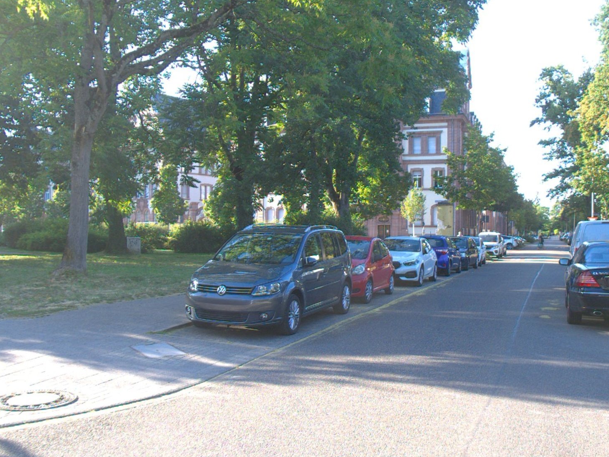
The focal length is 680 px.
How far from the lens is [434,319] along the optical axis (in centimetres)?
1251

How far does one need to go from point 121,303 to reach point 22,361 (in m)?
5.04

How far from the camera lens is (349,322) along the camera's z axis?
12211mm

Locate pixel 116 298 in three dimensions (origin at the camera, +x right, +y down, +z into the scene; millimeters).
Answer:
(-3795, 1350, 13799)

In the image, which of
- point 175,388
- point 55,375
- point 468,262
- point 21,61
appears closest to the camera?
point 175,388

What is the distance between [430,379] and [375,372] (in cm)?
75

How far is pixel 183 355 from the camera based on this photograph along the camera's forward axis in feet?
28.9

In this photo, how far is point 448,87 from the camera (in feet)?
145

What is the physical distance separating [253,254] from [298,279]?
209 cm

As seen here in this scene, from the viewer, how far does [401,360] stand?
8419mm

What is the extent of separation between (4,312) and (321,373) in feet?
23.6

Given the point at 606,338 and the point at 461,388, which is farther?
the point at 606,338

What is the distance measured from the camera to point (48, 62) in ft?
54.7

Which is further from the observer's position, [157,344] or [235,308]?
[235,308]

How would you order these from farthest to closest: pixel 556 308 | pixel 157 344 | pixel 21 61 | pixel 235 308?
pixel 21 61 > pixel 556 308 > pixel 235 308 > pixel 157 344

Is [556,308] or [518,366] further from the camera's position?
[556,308]

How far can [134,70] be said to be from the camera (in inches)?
709

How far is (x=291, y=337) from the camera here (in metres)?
10.4

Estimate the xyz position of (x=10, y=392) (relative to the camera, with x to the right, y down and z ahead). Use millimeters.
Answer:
(-2970, 1578, 6928)

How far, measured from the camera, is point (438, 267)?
920 inches

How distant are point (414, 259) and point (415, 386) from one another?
1364 cm

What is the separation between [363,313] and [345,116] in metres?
14.0

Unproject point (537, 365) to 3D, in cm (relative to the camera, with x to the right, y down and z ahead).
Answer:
(276, 155, 792)
